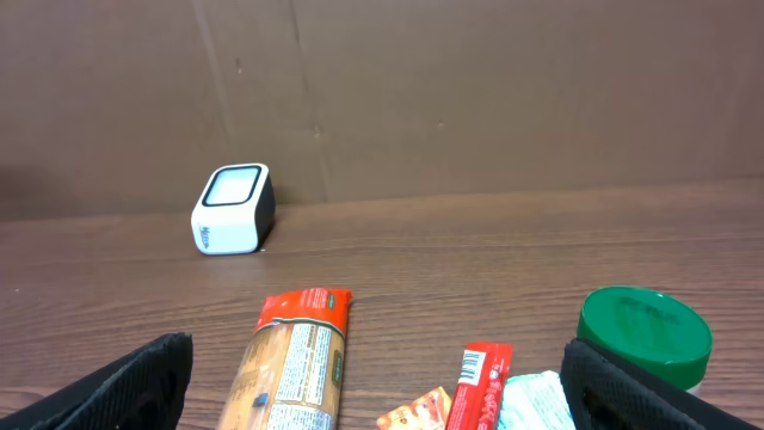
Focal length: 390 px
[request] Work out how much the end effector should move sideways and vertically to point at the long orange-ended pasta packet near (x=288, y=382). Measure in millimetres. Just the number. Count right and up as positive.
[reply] -65, -153
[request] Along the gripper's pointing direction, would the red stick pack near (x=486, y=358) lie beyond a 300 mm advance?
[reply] no
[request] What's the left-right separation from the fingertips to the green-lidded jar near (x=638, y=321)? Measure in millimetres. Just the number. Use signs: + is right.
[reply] 154
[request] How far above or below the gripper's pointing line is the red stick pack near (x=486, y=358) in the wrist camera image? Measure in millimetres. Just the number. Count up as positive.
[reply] -136
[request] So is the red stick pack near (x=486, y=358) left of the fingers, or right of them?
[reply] right
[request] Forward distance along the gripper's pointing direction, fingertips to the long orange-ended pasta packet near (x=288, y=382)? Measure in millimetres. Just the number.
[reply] 128
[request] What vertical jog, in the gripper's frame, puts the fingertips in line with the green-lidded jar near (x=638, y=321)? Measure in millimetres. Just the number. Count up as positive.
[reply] -83
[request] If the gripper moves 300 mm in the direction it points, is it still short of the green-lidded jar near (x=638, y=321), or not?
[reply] no
